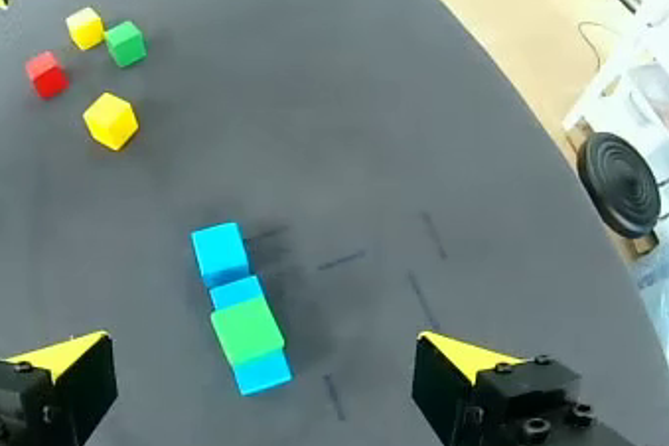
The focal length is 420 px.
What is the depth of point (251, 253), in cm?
29.0
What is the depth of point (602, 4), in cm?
196.5
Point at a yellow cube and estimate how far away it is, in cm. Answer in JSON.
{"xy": [111, 119], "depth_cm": 30.9}
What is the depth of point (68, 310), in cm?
26.0
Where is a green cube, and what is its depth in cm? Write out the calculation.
Location: (247, 330)
Opposite edges: (219, 341), (274, 319)
Span in the image = √((274 − 219)² + (341 − 319)²) = 59 px
Actual span ≈ 3.0 cm
Depth = focal length × actual span ÷ span in the image = 420 × 3.0 ÷ 59 = 21.4 cm
